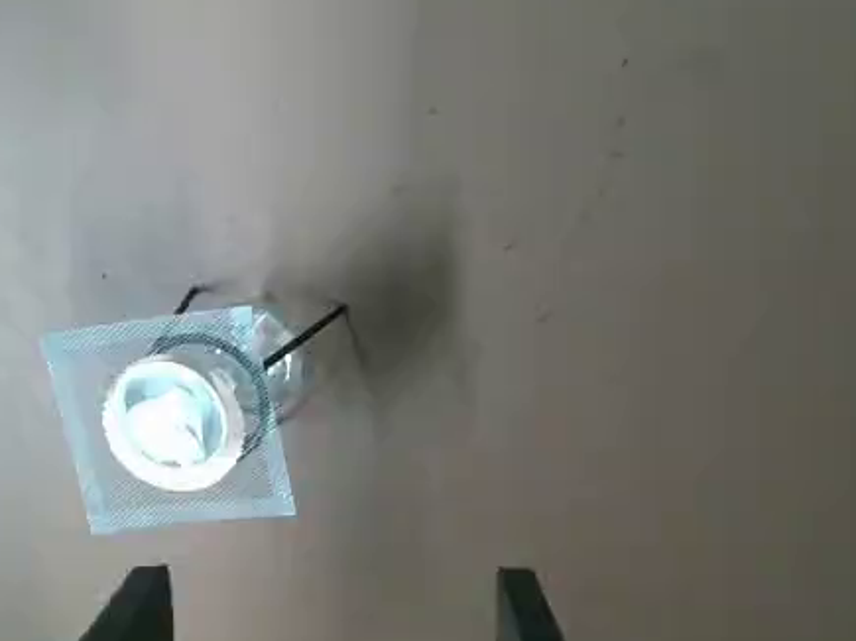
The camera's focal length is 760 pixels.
the crucible located at (121,384) offset left or right (centimetres): 13.9 left
the modeling clay sample located at (170,421) offset left or right (centimetres): 11.2 left
